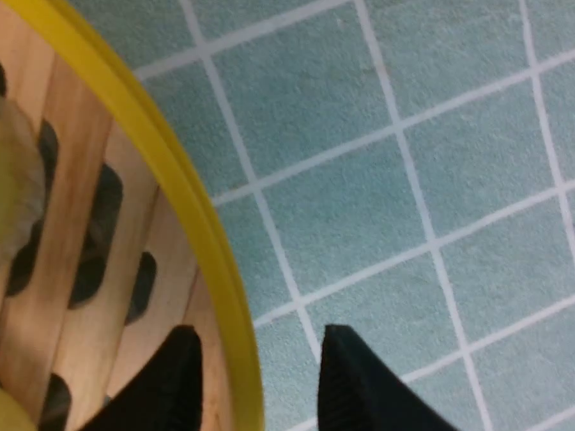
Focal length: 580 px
Input: the depth at point (424, 346)?
[a] 0.753 m [b] 1.496 m [c] 0.379 m [d] 0.191 m
Output: [d] 0.191 m
Input: the depth at the blue tablecloth seen at (351, 212)?
[a] 0.474 m [b] 0.108 m [c] 0.289 m [d] 0.177 m
Output: [d] 0.177 m
Input: the depth at point (349, 373)?
[a] 0.028 m [b] 0.095 m [c] 0.052 m [d] 0.015 m
Output: [b] 0.095 m
Input: the depth at point (281, 27)?
[a] 0.163 m [b] 0.111 m
Output: [a] 0.163 m
